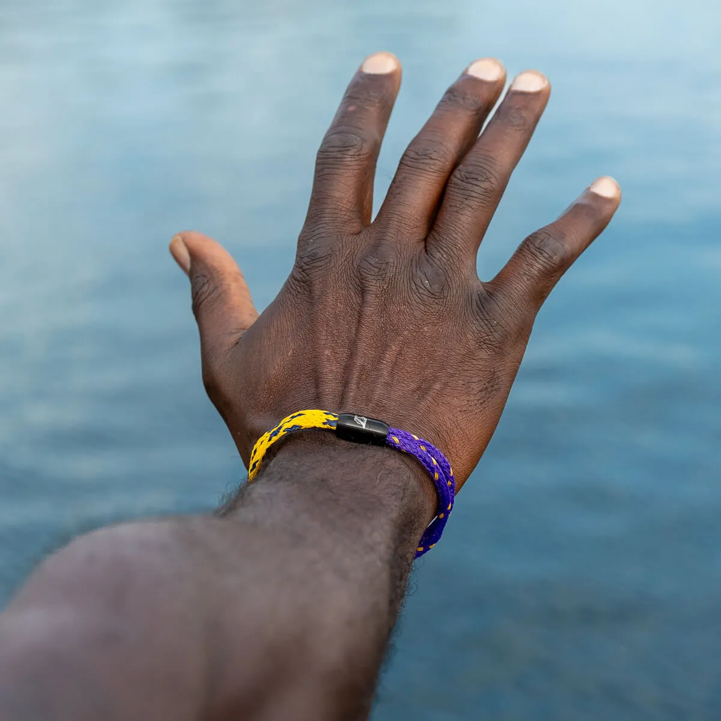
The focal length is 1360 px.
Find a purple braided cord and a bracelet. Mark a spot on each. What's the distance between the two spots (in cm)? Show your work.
Purple braided cord: pixel (437, 477), depth ~ 50.6 cm
Bracelet: pixel (374, 437), depth ~ 50.2 cm
Offset across the image ~ 2.8 cm
Depth offset = 50.6 - 50.2 = 0.4 cm
Straight-line distance = sqrt(offset across the image**2 + depth offset**2) = sqrt(2.8**2 + 0.4**2) = 2.8 cm
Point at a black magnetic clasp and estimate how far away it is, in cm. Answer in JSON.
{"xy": [361, 429], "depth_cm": 50.2}
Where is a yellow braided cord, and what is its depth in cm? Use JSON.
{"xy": [287, 429], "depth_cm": 50.9}
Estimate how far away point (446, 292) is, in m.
0.569
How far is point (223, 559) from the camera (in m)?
0.374
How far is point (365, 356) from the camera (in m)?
0.555
